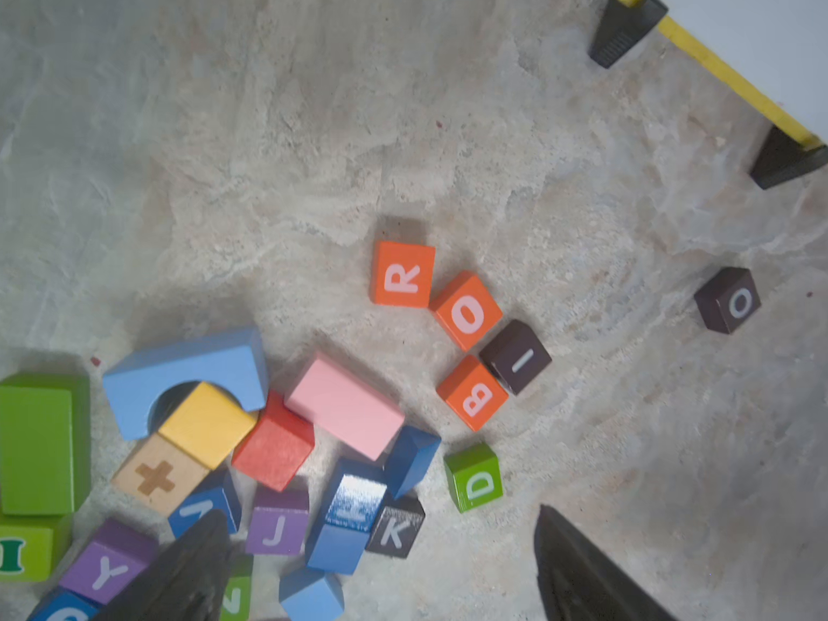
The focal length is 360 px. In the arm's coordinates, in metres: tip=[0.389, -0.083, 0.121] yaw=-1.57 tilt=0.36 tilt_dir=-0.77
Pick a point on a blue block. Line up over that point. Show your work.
Blue block: at (222, 359)
Where the gripper would land: (340, 381)
Gap right in the image ≈ -0.051 m
Gap up in the image ≈ 0.020 m
Image right, in the arm's axes = (cos(yaw), sin(yaw)) = (cos(-1.57), sin(-1.57)) = (0.001, -1.000)
Image up, in the arm's axes = (-sin(yaw), cos(yaw)) = (1.000, 0.001)
Move = gap right × image right + gap up × image up = -0.051 × (0.001, -1.000) + 0.020 × (1.000, 0.001) = (0.020, 0.051) m
Target = tip + move = (0.389, -0.083) + (0.020, 0.051) = (0.409, -0.032) m
Distance to move = √(0.020² + 0.051²) = 0.055 m
Already lined up (within 0.02 m)? 0.055 ≥ 0.02, so no
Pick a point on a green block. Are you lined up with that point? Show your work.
Green block: at (42, 404)
Where the gripper would land: (340, 381)
Gap right in the image ≈ -0.127 m
Gap up in the image ≈ 0.002 m
Image right, in the arm's axes = (cos(yaw), sin(yaw)) = (cos(-1.57), sin(-1.57)) = (0.001, -1.000)
Image up, in the arm's axes = (-sin(yaw), cos(yaw)) = (1.000, 0.001)
Move = gap right × image right + gap up × image up = -0.127 × (0.001, -1.000) + 0.002 × (1.000, 0.001) = (0.002, 0.127) m
Target = tip + move = (0.389, -0.083) + (0.002, 0.127) = (0.391, 0.044) m
Distance to move = √(0.002² + 0.127²) = 0.127 m
Lined up (within 0.02 m)? 0.127 ≥ 0.02, so no
